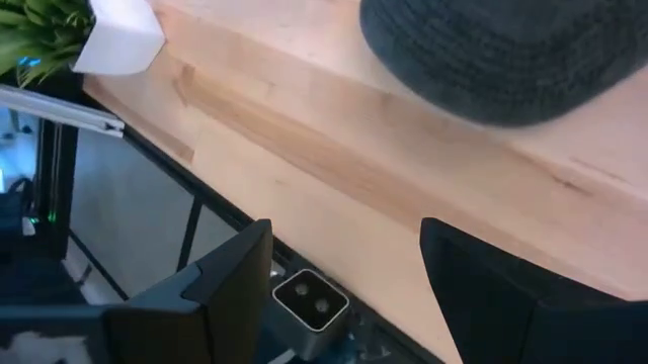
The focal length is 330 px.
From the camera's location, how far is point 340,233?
0.799ft

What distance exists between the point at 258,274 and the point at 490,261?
0.186ft

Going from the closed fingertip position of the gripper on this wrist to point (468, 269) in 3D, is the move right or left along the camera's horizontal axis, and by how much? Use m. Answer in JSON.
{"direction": "right", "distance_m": 0.024}

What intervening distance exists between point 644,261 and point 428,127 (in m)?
0.122

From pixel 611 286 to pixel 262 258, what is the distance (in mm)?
178

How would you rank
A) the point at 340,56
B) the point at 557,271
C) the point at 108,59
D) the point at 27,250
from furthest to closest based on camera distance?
the point at 27,250 → the point at 108,59 → the point at 340,56 → the point at 557,271

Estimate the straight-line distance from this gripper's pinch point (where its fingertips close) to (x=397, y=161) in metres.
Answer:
0.116

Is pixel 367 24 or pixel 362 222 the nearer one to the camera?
pixel 367 24

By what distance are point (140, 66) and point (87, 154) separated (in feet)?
0.626

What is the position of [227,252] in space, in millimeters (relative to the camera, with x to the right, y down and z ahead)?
(-23, 17, 80)

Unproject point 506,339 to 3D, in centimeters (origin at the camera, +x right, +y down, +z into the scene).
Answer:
(3.7, 3.2, 6.6)

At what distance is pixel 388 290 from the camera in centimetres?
22.8

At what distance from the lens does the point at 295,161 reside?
10.16 inches

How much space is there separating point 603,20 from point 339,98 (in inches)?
5.60

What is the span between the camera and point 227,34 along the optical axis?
282mm

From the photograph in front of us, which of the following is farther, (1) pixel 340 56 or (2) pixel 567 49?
(1) pixel 340 56

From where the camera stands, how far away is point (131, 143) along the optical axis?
1.255 ft

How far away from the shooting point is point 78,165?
465 millimetres

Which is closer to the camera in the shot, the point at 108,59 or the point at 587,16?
the point at 587,16

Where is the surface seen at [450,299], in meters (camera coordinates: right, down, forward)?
(0.034, 0.032, 0.088)

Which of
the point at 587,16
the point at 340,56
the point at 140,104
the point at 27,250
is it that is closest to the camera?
the point at 587,16

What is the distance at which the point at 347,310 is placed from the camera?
225mm

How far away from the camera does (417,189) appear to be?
20.9 cm

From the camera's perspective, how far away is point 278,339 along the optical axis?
0.217 m

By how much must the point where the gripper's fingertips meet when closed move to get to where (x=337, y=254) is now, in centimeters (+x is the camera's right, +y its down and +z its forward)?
(0.1, 3.6, 13.8)

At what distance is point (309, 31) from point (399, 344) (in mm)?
230

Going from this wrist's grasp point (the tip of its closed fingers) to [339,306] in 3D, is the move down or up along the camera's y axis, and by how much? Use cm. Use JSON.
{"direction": "down", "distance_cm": 6.5}
